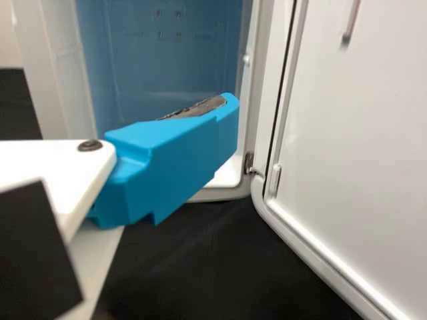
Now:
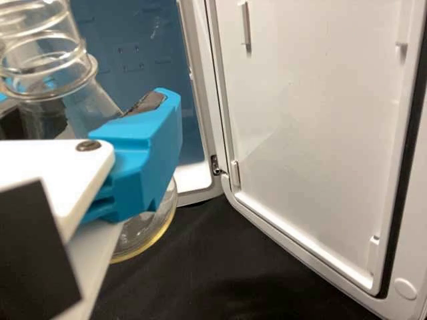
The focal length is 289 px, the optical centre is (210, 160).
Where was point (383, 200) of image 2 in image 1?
out of view
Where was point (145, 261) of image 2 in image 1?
[157, 257]
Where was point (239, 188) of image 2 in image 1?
[273, 195]
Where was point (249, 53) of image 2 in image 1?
[344, 46]
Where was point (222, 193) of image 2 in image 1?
[248, 196]
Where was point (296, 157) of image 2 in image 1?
[374, 181]
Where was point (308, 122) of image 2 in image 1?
[411, 144]
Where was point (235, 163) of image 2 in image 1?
[279, 167]
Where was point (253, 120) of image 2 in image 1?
[323, 125]
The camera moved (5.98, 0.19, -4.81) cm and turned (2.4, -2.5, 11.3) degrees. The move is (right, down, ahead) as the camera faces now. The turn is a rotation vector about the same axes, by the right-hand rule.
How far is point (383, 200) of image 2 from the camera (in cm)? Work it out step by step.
Match in image 1: out of view, so can't triangulate
Estimated depth: about 20.8 cm
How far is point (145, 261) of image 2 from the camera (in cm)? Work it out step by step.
Match in image 1: (157, 257)
Lens distortion: small
Corrected for the turn = (157, 257) rotated by (-2.4, 2.5, -11.3) degrees = (190, 277)
Parallax in x = 190 - 145 = 45 px
Pixels from centre = 190 - 210 = -20 px
Depth = (focal length * move right - pixels from centre * move ahead) / parallax = (289 * 5.98 - (-20) * (-4.81)) / 45 = (1728.22 - 96.2) / 45 = 1632.02 / 45 = 36.3 cm
